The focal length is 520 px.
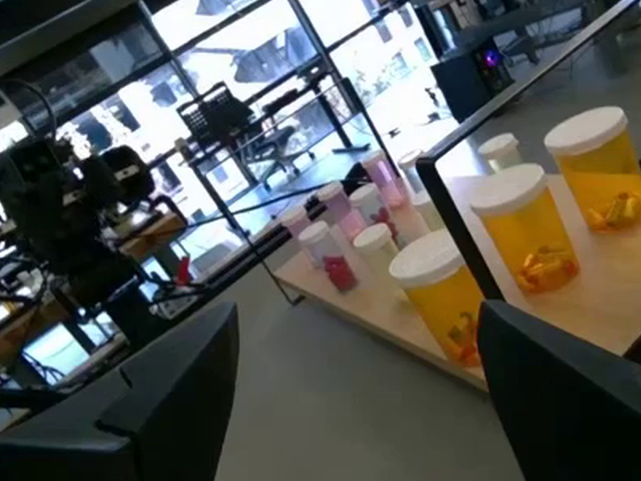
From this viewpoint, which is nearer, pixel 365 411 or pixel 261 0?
pixel 365 411

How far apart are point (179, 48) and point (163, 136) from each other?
0.59m

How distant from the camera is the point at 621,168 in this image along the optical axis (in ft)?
0.96

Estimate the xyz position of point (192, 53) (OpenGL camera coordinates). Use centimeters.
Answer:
(-85.3, 124.8, -347.4)

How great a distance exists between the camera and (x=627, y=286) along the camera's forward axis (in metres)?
0.26

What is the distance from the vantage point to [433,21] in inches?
136.82

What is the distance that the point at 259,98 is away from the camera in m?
3.48

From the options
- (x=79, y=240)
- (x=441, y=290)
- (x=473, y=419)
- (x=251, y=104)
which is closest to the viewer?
(x=473, y=419)

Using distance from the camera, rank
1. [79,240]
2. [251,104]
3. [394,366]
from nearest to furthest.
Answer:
[394,366], [79,240], [251,104]

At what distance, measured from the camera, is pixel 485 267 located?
0.813ft

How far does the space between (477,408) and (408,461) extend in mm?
42

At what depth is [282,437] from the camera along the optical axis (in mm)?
297

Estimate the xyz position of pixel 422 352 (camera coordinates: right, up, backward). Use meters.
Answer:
(0.057, -0.062, -0.289)

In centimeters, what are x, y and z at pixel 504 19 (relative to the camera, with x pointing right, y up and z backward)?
(113.2, 135.9, -319.7)

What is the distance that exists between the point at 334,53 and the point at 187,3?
3.372ft

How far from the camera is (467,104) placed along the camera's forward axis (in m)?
3.22

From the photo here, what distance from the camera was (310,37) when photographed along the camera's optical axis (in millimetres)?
3542

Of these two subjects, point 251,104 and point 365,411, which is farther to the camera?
point 251,104

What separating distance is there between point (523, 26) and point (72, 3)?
2860 millimetres

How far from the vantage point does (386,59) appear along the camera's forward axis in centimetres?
367.8

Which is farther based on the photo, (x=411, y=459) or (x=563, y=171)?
(x=563, y=171)

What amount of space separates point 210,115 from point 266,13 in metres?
0.82
